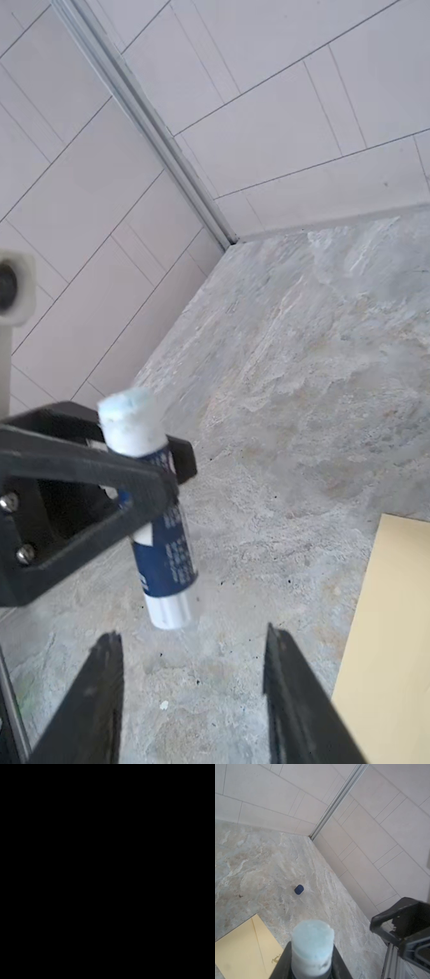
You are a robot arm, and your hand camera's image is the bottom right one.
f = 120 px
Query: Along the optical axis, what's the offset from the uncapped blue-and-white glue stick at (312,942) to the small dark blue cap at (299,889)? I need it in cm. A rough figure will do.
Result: About 34 cm
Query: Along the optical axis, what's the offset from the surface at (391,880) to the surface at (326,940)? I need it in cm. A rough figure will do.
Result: About -56 cm
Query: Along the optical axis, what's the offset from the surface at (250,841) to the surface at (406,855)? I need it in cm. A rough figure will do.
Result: About 17 cm
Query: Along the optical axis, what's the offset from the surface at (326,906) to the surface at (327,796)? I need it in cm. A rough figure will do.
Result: About 18 cm
